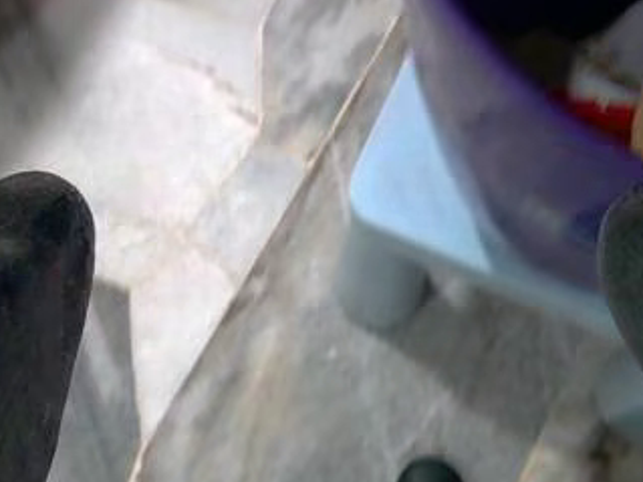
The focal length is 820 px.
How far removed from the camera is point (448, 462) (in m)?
0.721

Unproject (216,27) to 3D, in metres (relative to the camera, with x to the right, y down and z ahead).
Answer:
(-0.114, -0.231, 0.861)

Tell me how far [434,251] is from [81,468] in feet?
1.398

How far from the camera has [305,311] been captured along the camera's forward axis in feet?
2.522

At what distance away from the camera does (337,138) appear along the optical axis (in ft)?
2.667

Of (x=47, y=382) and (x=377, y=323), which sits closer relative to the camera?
(x=47, y=382)

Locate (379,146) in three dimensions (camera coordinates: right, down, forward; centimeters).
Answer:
(3.7, -6.1, 51.9)

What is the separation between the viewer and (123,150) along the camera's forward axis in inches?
32.81

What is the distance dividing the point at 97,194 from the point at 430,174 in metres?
0.431

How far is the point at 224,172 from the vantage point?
81.6 cm

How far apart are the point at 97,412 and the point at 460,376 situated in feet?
1.082

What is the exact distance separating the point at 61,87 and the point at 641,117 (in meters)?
0.629

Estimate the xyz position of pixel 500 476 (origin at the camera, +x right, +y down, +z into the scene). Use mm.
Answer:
(149, 195, 715)

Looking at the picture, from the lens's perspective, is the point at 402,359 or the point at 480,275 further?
the point at 402,359

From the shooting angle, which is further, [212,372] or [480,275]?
[212,372]

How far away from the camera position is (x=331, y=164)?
0.806m

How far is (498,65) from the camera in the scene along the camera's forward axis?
0.201m

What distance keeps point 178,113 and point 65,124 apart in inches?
4.83

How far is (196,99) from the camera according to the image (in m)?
0.841

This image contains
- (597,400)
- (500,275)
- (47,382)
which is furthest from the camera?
(597,400)

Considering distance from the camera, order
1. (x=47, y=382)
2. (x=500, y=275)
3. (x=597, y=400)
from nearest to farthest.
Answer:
1. (x=47, y=382)
2. (x=500, y=275)
3. (x=597, y=400)

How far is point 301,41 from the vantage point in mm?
847

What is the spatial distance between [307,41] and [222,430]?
397 mm
